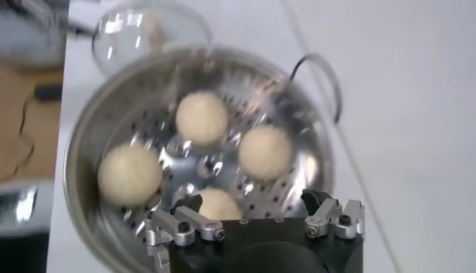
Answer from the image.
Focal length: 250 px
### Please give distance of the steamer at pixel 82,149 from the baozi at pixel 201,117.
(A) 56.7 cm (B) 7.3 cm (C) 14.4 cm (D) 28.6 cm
C

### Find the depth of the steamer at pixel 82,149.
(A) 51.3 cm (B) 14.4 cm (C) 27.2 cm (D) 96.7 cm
C

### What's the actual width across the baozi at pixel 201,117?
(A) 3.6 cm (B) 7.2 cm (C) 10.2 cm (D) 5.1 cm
B

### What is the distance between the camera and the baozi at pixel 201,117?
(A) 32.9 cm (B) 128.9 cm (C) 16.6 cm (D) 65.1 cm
A

